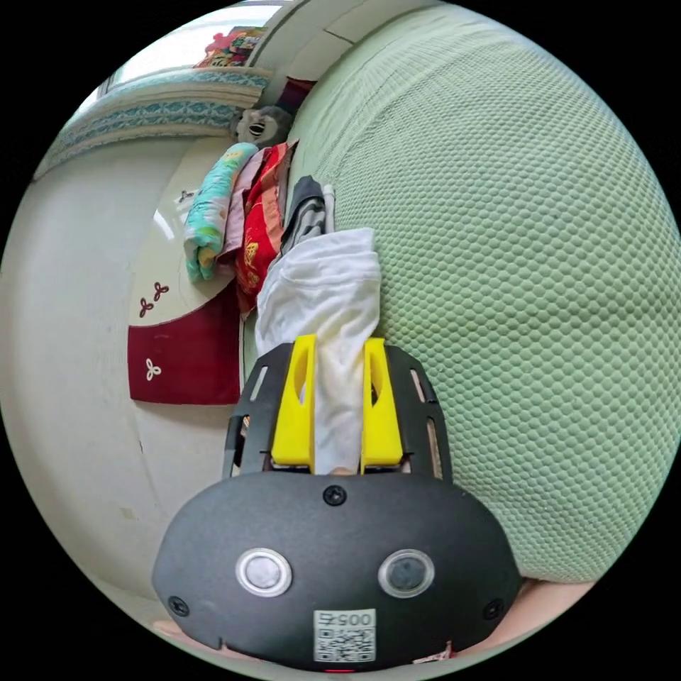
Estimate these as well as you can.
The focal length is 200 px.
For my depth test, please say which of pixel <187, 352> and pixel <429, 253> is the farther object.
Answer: pixel <187, 352>
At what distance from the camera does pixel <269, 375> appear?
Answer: 8.7 cm
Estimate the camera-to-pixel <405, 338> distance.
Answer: 15.4 cm
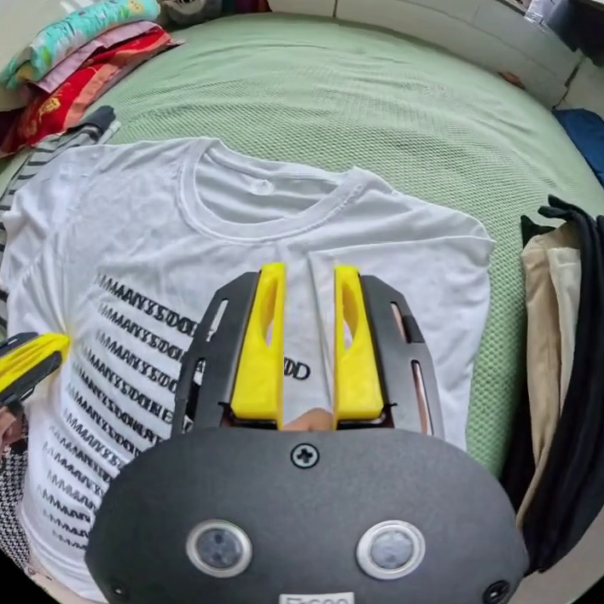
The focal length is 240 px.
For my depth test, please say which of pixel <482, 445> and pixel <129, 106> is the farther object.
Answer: pixel <129, 106>
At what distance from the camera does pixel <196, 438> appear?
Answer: 5.1 cm
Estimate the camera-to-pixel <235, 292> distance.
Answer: 9.7 cm
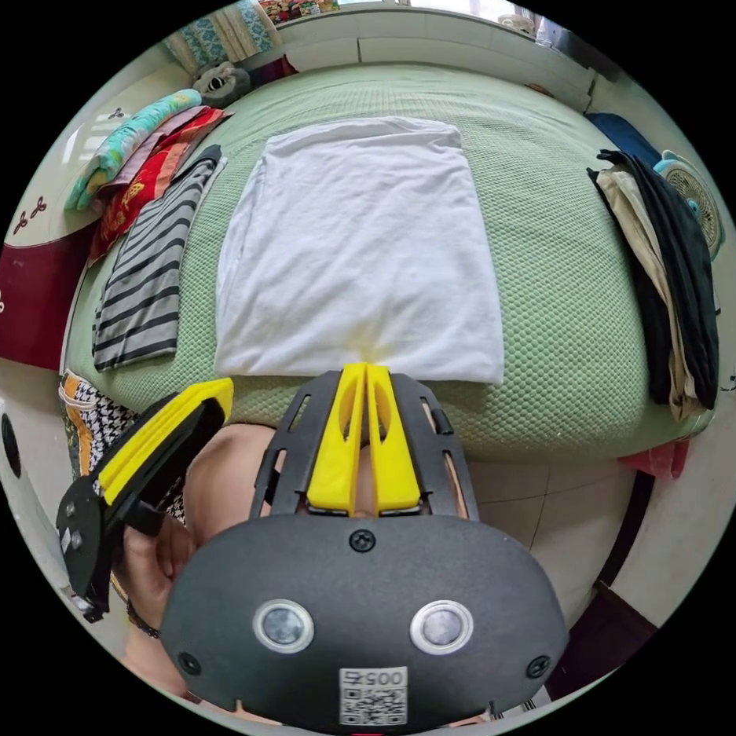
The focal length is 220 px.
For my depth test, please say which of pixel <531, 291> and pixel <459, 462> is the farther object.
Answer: pixel <531, 291>
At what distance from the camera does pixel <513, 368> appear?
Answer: 14.8 cm
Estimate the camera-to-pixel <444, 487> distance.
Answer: 6.0 cm
